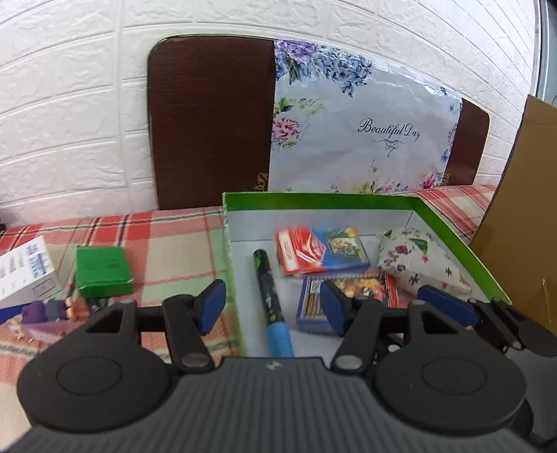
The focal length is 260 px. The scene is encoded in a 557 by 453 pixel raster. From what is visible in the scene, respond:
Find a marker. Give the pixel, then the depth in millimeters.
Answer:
(266, 285), 252 millimeters

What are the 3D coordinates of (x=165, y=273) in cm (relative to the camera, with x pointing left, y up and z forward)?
(11.6, -5.3, 26.4)

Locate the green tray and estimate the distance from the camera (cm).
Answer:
[313,200], 29.8 cm

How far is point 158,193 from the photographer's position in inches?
14.15

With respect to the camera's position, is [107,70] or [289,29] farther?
[289,29]

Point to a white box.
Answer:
(24, 268)

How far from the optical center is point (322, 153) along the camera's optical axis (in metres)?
0.40

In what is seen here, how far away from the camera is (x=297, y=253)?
285mm

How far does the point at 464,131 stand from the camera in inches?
19.55

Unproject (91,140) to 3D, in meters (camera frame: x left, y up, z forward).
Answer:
(0.254, 0.118, 0.289)

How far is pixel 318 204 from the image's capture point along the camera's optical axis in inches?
11.89

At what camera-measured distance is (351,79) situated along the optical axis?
1.129 ft

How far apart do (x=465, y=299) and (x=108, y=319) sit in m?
0.28

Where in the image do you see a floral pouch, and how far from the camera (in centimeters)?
(417, 261), 21.4 centimeters

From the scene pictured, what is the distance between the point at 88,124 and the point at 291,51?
0.976ft

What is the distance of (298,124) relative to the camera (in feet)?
1.18

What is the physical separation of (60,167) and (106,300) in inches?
9.12

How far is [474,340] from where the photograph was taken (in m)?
0.05

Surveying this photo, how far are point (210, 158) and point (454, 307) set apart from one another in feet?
1.11

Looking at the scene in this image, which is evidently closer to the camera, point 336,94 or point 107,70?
point 107,70

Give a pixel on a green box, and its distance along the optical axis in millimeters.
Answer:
(103, 268), 229 millimeters

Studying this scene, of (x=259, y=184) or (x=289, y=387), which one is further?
(x=259, y=184)

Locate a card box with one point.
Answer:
[352,291]
